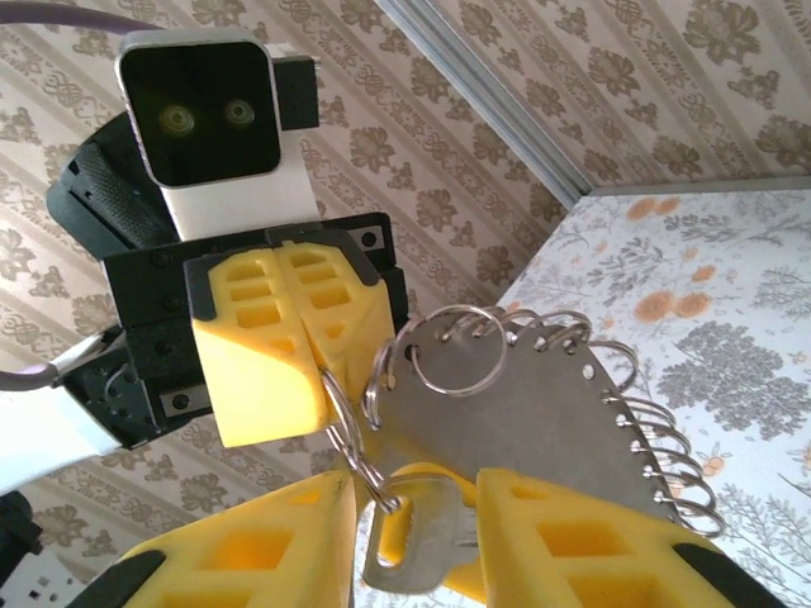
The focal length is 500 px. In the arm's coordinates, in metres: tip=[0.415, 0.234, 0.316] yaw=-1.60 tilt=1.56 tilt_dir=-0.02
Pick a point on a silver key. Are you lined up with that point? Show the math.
Silver key: pixel (444, 552)
Where the gripper would land, going straight down: below the picture
Error right in the picture: about -0.018 m
Error up in the picture: about 0.012 m
Picture right, in the arm's axes = (cos(yaw), sin(yaw)) = (cos(-1.60), sin(-1.60)) = (-0.029, -1.000)
Picture up, in the arm's axes = (-sin(yaw), cos(yaw)) = (1.000, -0.029)
Move = error right * picture right + error up * picture up = -0.018 * (-0.029, -1.000) + 0.012 * (1.000, -0.029) = (0.013, 0.018) m
Goal = tip + move = (0.415, 0.234) + (0.013, 0.018) = (0.428, 0.252) m
Length of the move = sqrt(0.013^2 + 0.018^2) = 0.022 m
Lined up (within 0.02 m)? 0.022 >= 0.02, so no
